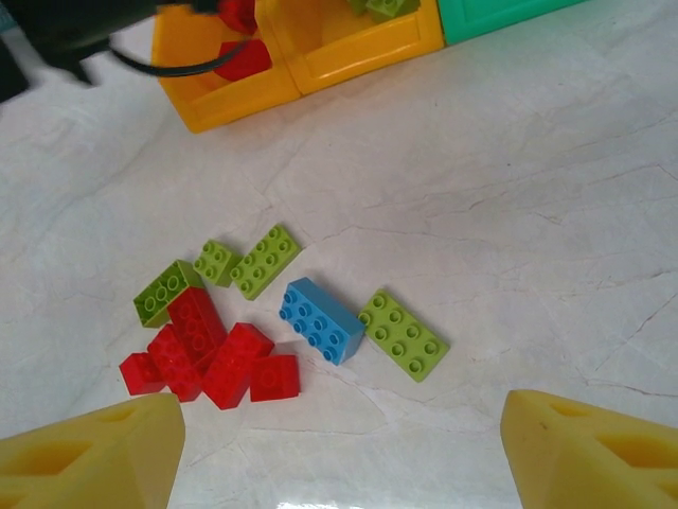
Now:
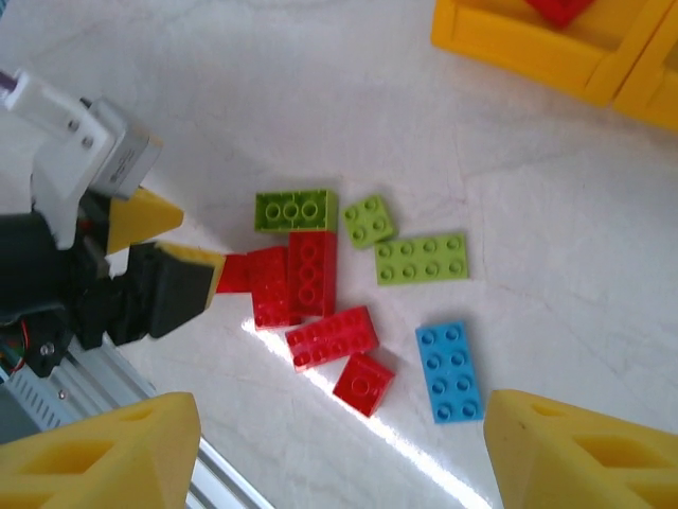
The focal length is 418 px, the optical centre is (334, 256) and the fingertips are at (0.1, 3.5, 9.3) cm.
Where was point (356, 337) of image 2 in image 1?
[246, 344]
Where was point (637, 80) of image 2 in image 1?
[294, 68]
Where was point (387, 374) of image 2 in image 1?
[287, 358]
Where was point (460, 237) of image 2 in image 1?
[276, 226]
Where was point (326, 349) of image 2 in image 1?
[232, 372]
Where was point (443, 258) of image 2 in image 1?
[274, 247]
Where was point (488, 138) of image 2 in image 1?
[263, 160]
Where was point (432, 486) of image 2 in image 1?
[376, 422]
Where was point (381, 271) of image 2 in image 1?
[242, 287]
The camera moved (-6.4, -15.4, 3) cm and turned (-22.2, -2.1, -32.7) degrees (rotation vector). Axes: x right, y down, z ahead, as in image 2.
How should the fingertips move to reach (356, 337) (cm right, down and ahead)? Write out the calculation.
Match in image 1: (246, 344)
Lens distortion: small
With the camera's turn undone = (246, 344) rotated by (22.2, 2.1, 32.7) degrees = (272, 130)
Disparity in y = 130 - 337 = -207 px
Pixels from centre = 130 - 256 = -126 px
Depth = (focal length × move down - pixels from centre × move ahead) / disparity = (418 × (-15.4) - (-126) × 3) / (-207) = (-6437.2 - (-378)) / (-207) = -6059.2 / (-207) = 29.3 cm
Right of the camera = (x - centre x) × depth / focal length = (356 - 334) × 29.3 / 418 = 1.5 cm
Down from the camera = (y - centre y) × depth / focal length = (337 - 256) × 29.3 / 418 = 5.7 cm
Offset = (right, down, depth) - fingertips = (1.5, 5.7, 29.3) - (0.1, 3.5, 9.3) = (1.4, 2.2, 20.0) cm
Between the fingers? no
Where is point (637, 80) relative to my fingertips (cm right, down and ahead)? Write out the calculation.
Match in image 1: (294, 68)
Lens distortion: small
With the camera's turn undone = (294, 68) rotated by (22.2, 2.1, 32.7) degrees = (496, -157)
Disparity in y = -157 - 80 = -237 px
Pixels from centre = -157 - 256 = -413 px
Depth = (focal length × move down - pixels from centre × move ahead) / disparity = (418 × (-15.4) - (-413) × 3) / (-237) = (-6437.2 - (-1239)) / (-237) = -5198.2 / (-237) = 21.9 cm
Right of the camera ≈ 16.1 cm
Down from the camera ≈ -9.3 cm
Offset = (right, down, depth) - fingertips = (16.1, -9.3, 21.9) - (0.1, 3.5, 9.3) = (16.0, -12.8, 12.6) cm
Between the fingers? no
